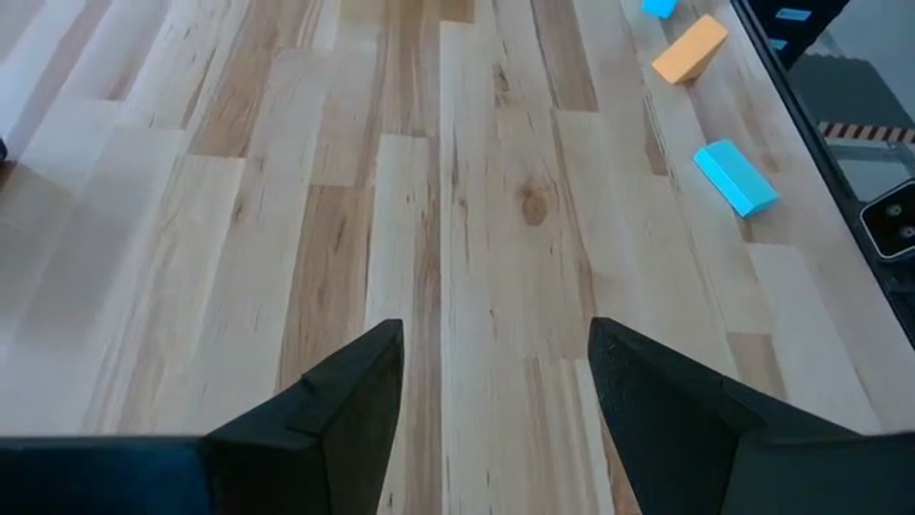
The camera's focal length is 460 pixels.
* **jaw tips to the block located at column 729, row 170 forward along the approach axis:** 25.5 centimeters
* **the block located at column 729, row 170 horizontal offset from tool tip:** right by 19.3 centimeters
